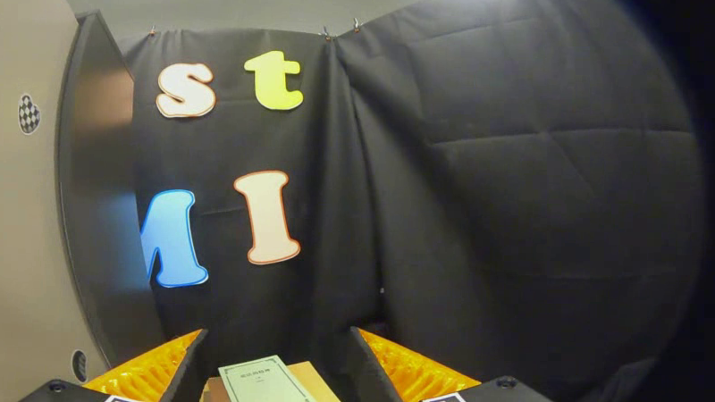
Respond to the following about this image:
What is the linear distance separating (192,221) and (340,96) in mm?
683

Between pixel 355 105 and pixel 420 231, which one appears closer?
pixel 420 231

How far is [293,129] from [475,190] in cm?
60.4

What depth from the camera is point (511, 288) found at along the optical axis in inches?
22.99

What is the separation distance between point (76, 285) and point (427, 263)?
0.73 meters

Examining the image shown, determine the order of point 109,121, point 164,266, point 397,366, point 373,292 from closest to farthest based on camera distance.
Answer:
point 397,366 < point 109,121 < point 164,266 < point 373,292

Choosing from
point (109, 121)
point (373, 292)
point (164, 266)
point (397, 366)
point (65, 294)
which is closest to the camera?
point (397, 366)

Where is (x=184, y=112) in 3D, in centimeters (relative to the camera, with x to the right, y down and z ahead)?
(-49.3, -31.6, 70.2)

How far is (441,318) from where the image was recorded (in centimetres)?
68.1

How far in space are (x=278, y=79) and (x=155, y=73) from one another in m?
0.42

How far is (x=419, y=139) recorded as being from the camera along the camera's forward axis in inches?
29.79

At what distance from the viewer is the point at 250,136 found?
2.729 feet

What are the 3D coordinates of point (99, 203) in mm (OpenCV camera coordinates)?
(-342, -3, 271)

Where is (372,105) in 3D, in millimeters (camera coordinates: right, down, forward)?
(62, -343, 880)

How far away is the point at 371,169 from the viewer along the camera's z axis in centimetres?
86.8

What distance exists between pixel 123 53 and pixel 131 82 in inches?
14.69

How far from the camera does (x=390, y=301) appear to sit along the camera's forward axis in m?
0.79

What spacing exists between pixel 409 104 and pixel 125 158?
0.72 meters

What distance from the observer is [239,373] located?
1.751ft

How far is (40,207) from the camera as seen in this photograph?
0.14 meters

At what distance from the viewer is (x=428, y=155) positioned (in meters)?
0.74

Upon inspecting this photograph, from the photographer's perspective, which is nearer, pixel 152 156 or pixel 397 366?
pixel 397 366
